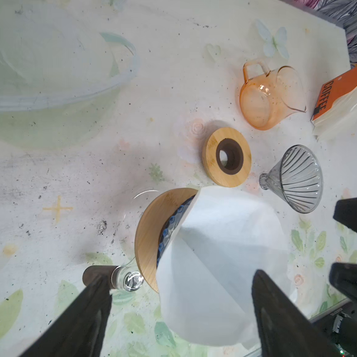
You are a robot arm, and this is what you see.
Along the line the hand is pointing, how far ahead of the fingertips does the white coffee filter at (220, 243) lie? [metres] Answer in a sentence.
In the gripper's forward direction, the gap from the tips to the white coffee filter at (220, 243) measures 0.084 m.
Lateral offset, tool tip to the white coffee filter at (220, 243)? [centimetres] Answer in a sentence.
Centering the tool tip on the white coffee filter at (220, 243) calls for a sideways translation of 3.8 cm to the right.
